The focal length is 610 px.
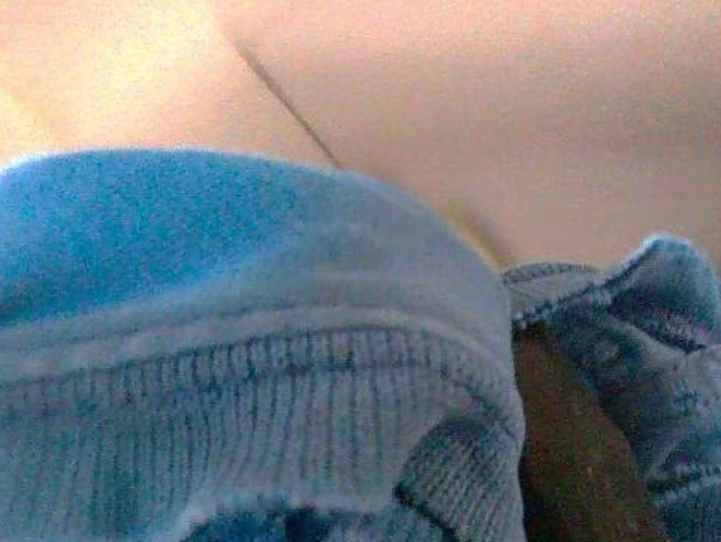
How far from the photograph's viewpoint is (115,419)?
0.06 meters

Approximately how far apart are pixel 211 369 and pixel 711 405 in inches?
2.80

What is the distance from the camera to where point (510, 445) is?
2.20 inches

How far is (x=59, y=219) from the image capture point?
0.06m

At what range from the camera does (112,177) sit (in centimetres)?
6.5

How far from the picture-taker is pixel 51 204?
63 mm

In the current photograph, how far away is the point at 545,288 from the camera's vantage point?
8.2 centimetres

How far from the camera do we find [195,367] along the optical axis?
0.06 m

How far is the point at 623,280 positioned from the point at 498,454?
49 millimetres

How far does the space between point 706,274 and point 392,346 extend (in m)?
0.07

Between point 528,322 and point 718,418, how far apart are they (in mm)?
35

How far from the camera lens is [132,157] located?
2.61 inches

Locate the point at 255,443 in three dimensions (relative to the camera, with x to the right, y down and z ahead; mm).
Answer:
(-9, 15, 54)

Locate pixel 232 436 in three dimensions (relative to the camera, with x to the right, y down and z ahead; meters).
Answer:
(-0.011, 0.015, 0.055)

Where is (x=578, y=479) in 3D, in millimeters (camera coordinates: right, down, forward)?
(22, 21, 59)

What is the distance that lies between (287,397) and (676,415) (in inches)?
2.42

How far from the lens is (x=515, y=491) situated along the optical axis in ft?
0.18

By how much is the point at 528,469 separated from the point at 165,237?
0.142ft
